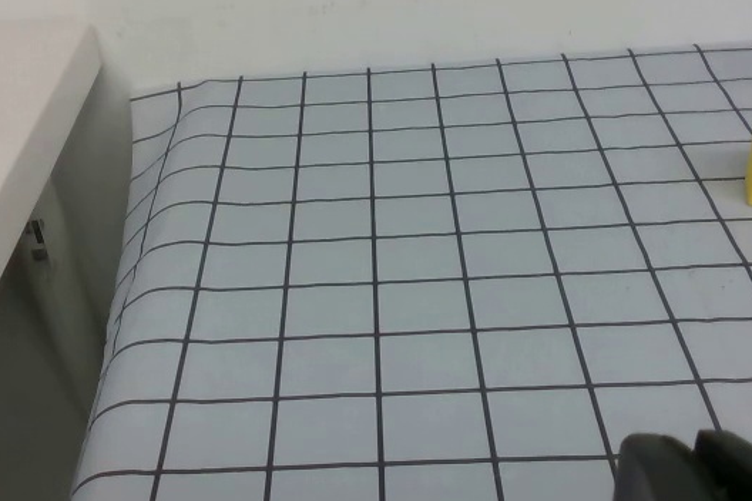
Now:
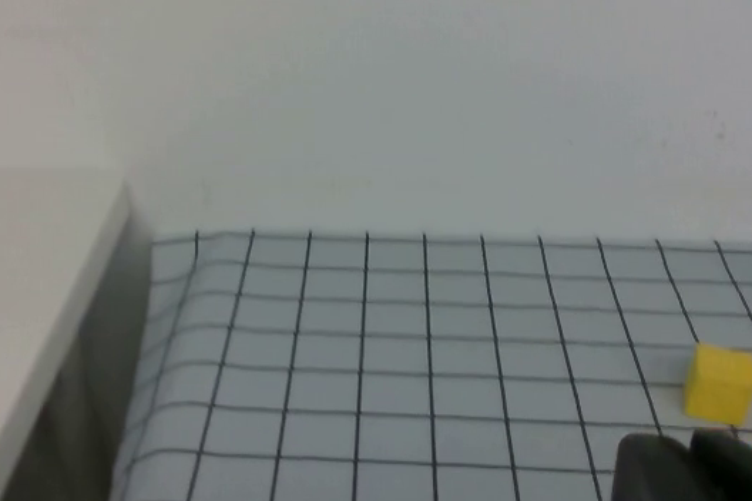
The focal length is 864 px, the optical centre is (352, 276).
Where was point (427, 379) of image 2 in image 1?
[450, 197]
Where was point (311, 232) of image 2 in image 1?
[305, 71]
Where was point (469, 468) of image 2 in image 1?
[505, 277]
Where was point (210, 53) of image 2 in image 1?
out of view
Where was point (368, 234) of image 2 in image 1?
[369, 67]
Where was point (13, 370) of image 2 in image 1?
out of view
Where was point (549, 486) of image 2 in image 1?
[600, 286]
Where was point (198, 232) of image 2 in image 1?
[180, 83]
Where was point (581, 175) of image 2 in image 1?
out of view
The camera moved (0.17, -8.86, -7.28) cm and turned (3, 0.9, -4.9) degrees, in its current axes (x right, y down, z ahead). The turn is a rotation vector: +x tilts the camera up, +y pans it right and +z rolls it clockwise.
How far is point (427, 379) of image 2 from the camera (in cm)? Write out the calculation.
Match in image 1: (450, 197)
Lens distortion: small
Corrected for the turn = (450, 197) rotated by (-3, -0.9, 4.9) degrees = (440, 251)
Parallax in y = 251 - 379 = -128 px
Pixels from centre = 251 - 276 = -25 px
Depth = (focal length * move down - pixels from centre * move ahead) / parallax = (864 * (-8.86) - (-25) * (-7.28)) / (-128) = (-7655.04 - 182) / (-128) = -7837.04 / (-128) = 61.2 cm
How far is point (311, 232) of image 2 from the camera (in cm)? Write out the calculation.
Match in image 1: (305, 71)
Lens distortion: small
Corrected for the turn = (305, 71) rotated by (-3, -0.9, 4.9) degrees = (308, 114)
Parallax in y = 114 - 232 = -118 px
Pixels from centre = 114 - 276 = -162 px
Depth = (focal length * move down - pixels from centre * move ahead) / parallax = (864 * (-8.86) - (-162) * (-7.28)) / (-118) = (-7655.04 - 1179.36) / (-118) = -8834.4 / (-118) = 74.9 cm
